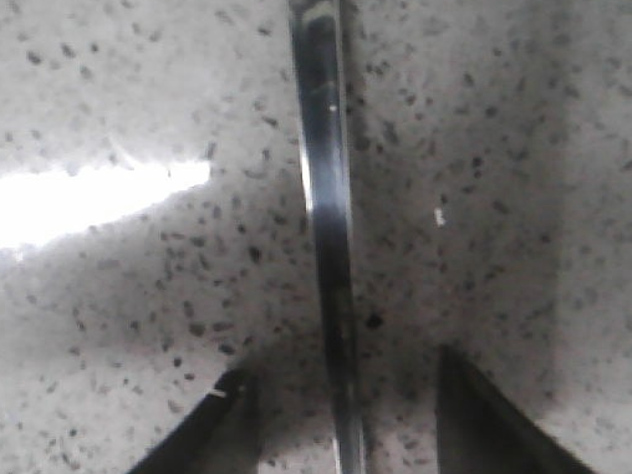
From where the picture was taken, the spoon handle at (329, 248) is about 11.5 cm away.
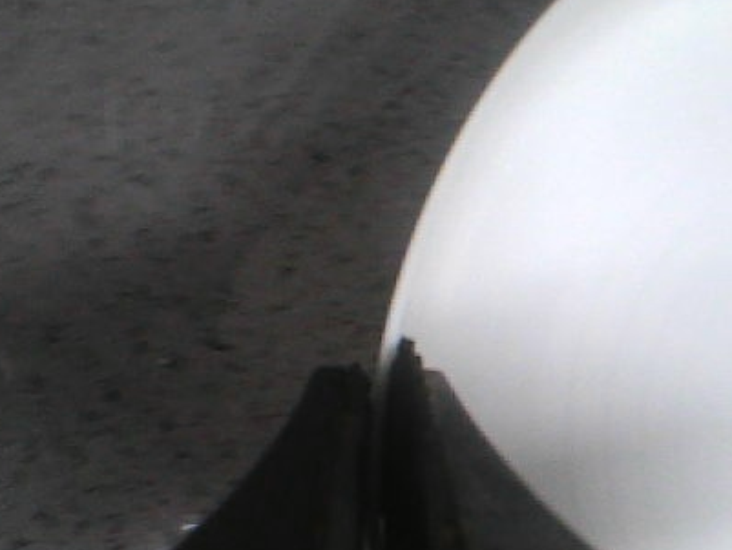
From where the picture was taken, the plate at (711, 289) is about 17.4 cm away.
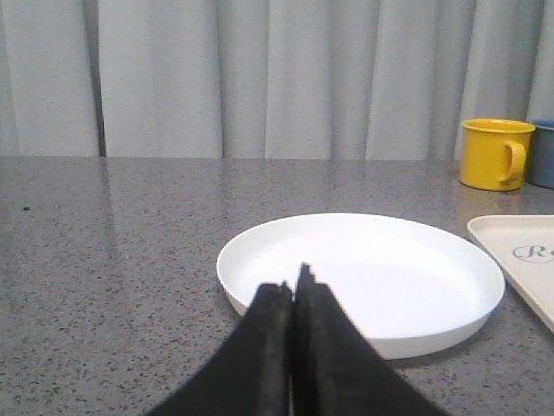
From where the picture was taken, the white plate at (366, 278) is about 38.0 cm away.
